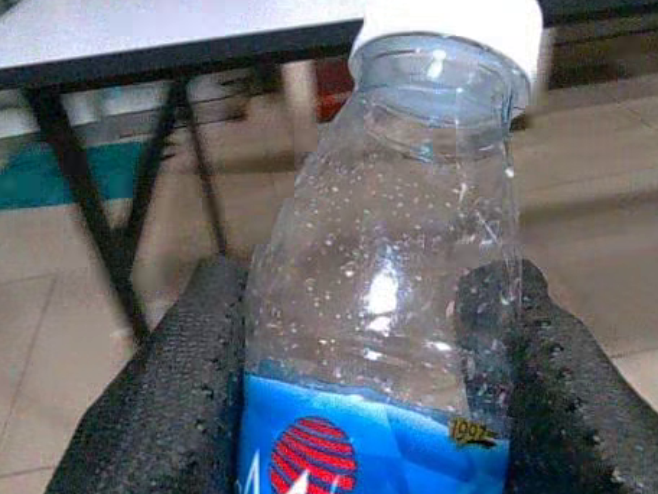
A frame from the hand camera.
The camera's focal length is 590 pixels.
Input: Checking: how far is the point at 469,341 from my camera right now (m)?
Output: The point at 469,341 sits about 0.071 m away.
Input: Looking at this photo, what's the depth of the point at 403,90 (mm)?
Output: Its depth is about 80 mm.
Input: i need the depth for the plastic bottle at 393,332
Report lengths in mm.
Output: Roughly 69 mm from the viewpoint.
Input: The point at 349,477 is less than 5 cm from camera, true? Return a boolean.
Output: False
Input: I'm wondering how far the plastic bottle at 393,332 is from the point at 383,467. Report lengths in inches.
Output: Around 0.6 in.
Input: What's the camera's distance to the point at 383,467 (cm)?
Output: The depth is 6.4 cm.
